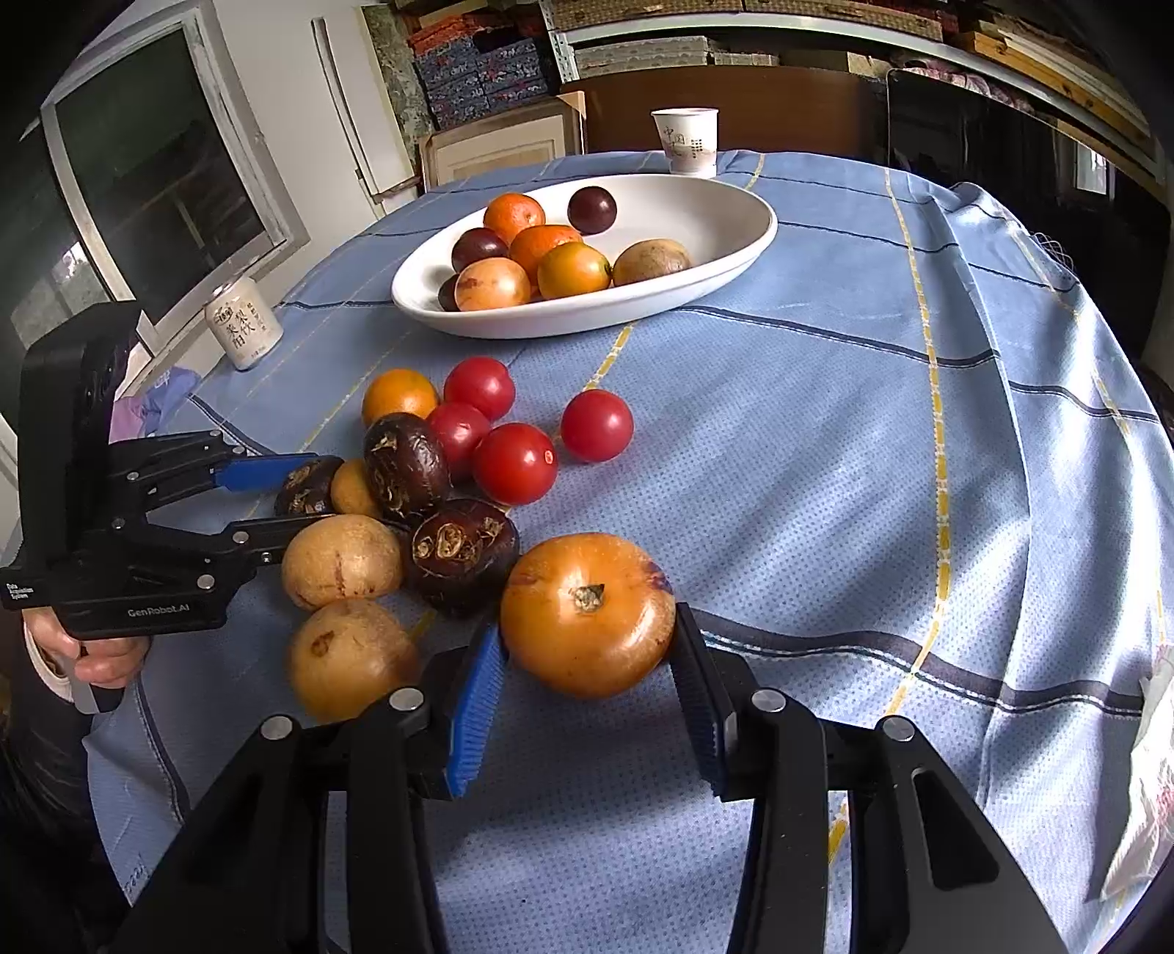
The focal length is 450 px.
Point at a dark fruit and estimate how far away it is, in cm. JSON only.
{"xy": [467, 548], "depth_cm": 13.8}
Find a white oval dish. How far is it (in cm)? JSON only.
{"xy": [723, 223], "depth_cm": 26.6}
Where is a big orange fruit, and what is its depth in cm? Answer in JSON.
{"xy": [536, 240], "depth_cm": 22.3}
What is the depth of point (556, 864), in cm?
8.9
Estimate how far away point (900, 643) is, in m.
0.101
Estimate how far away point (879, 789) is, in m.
0.053
